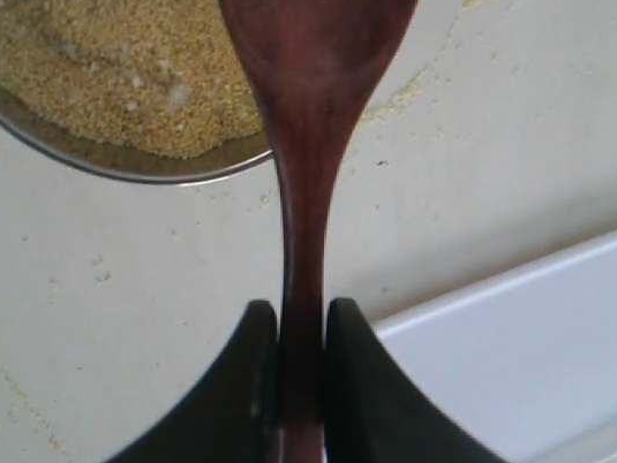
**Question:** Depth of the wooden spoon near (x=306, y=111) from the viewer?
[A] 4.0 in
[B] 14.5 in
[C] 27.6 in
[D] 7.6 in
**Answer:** [A] 4.0 in

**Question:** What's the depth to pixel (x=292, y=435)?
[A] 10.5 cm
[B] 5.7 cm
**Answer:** [A] 10.5 cm

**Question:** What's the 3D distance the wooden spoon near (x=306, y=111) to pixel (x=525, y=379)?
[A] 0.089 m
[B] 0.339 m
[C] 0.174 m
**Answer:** [B] 0.339 m

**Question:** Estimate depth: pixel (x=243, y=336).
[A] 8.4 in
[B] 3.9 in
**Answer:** [B] 3.9 in

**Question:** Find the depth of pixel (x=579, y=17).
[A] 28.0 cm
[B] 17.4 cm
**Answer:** [A] 28.0 cm

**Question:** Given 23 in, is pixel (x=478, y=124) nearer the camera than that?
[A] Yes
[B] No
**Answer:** [A] Yes

